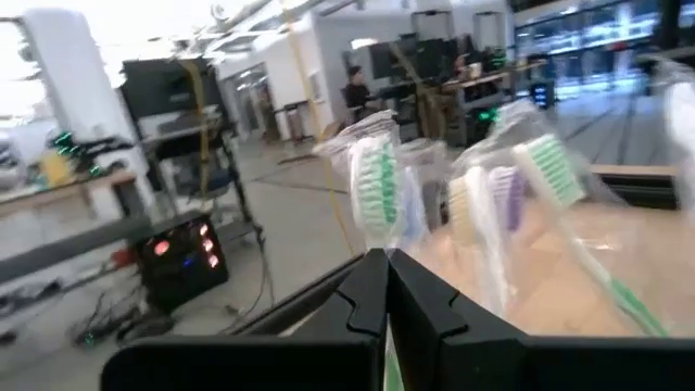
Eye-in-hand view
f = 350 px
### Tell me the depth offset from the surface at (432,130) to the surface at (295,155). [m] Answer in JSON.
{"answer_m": 1.28}

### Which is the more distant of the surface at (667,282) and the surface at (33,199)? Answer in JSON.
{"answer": "surface at (33,199)"}

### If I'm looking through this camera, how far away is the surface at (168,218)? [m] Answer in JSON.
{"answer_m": 2.25}

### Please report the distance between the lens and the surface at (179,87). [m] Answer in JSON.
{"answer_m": 2.37}

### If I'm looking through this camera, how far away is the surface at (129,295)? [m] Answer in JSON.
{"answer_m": 2.20}

